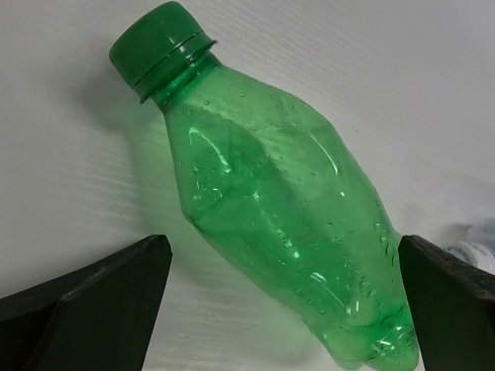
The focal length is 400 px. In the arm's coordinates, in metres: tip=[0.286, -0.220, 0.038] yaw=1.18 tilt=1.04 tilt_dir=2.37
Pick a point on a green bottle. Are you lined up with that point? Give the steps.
Green bottle: pixel (273, 189)
Spot straight below the gripper: (282, 242)
Gap right in the picture ≈ -0.013 m
Gap up in the picture ≈ 0.018 m
Picture right, in the arm's axes = (cos(yaw), sin(yaw)) = (cos(1.18), sin(1.18)) = (0.381, 0.925)
Picture up, in the arm's axes = (-sin(yaw), cos(yaw)) = (-0.925, 0.381)
Move = gap right × picture right + gap up × picture up = -0.013 × (0.381, 0.925) + 0.018 × (-0.925, 0.381) = (-0.022, -0.005) m
Target = tip + move = (0.286, -0.220) + (-0.022, -0.005) = (0.264, -0.225) m
Length of the move = √((-0.022)² + (-0.005)²) = 0.023 m
Lined up (within 0.02 m)? 0.023 ≥ 0.02, so no
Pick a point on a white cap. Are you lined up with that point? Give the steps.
White cap: pixel (473, 254)
Spot straight below the gripper: (282, 242)
Gap right in the picture ≈ 0.101 m
Gap up in the picture ≈ -0.010 m
Picture right, in the arm's axes = (cos(yaw), sin(yaw)) = (cos(1.18), sin(1.18)) = (0.381, 0.925)
Picture up, in the arm's axes = (-sin(yaw), cos(yaw)) = (-0.925, 0.381)
Move = gap right × picture right + gap up × picture up = 0.101 × (0.381, 0.925) + (-0.010) × (-0.925, 0.381) = (0.048, 0.090) m
Target = tip + move = (0.286, -0.220) + (0.048, 0.090) = (0.334, -0.130) m
Length of the move = √(0.048² + 0.090²) = 0.102 m
Lined up (within 0.02 m)? 0.102 ≥ 0.02, so no
